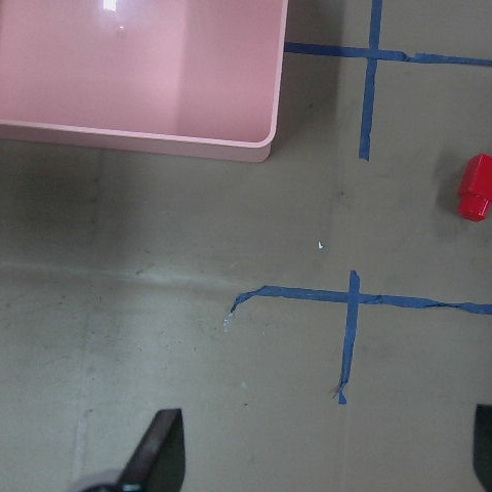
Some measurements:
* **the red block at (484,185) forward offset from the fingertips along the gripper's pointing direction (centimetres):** 28
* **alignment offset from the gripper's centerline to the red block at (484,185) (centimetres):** 16 right, 9 up
